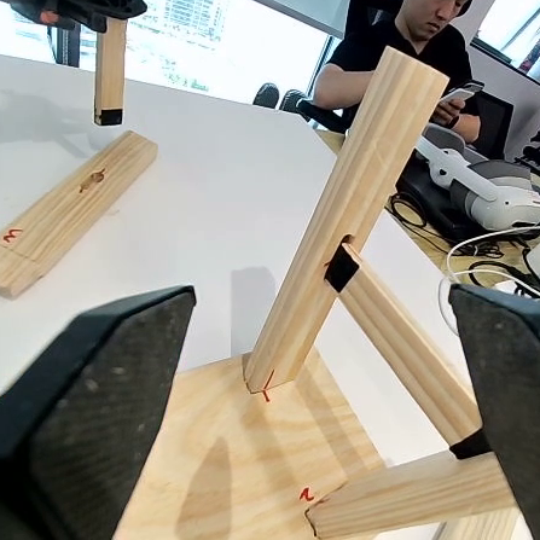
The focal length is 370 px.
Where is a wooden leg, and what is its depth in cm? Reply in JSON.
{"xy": [404, 92], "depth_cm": 17.4}
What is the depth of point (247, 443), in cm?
22.0
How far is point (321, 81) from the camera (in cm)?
107.8
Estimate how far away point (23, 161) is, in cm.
33.7
